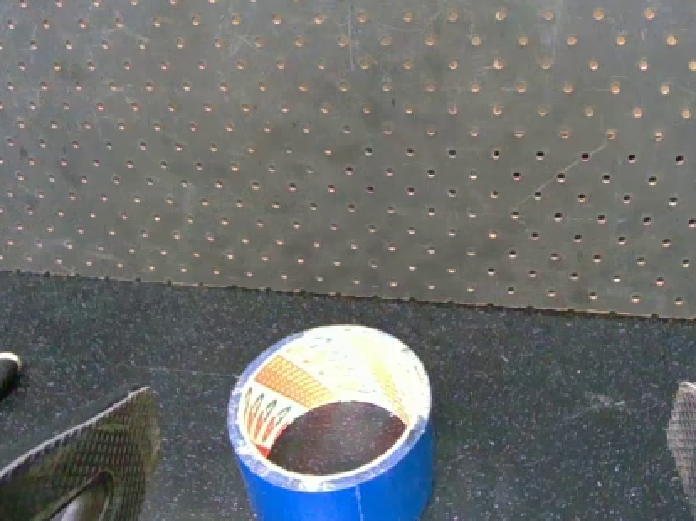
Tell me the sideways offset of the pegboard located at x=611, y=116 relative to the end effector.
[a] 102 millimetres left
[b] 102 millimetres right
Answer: b
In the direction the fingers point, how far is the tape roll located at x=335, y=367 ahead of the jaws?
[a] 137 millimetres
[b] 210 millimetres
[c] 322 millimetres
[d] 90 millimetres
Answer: a
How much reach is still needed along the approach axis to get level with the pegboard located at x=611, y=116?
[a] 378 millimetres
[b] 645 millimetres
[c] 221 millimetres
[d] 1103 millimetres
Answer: c
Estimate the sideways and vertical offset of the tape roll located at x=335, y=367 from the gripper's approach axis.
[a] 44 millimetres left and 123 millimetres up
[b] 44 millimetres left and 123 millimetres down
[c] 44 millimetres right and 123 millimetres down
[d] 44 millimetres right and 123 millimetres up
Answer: b
